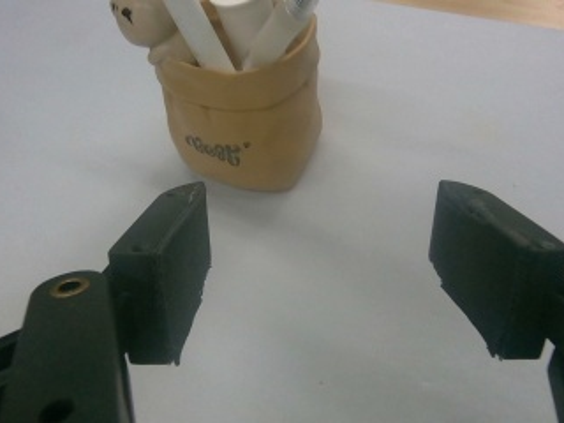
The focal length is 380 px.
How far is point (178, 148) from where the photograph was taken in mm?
213

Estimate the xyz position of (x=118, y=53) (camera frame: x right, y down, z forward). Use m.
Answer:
(-0.138, -0.134, 0.327)

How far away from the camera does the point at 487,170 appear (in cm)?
20.9

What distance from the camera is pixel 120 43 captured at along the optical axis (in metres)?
0.338

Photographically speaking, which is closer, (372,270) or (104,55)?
(372,270)

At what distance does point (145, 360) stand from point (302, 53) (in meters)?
0.133

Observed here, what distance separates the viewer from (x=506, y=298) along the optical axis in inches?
2.94

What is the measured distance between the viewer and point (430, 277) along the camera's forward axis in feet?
0.571

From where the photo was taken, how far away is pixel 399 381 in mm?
149

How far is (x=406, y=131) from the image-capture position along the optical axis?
234 millimetres

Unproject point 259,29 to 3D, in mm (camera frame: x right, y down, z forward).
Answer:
(-9, -73, 154)

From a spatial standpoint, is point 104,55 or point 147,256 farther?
point 104,55

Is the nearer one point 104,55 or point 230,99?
point 230,99

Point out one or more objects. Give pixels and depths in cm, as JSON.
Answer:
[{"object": "holder", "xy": [242, 113], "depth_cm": 17.0}]

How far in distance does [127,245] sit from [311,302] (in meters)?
0.114

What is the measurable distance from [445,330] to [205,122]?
0.459ft

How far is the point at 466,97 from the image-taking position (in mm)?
247

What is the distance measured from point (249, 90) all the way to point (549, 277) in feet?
0.416
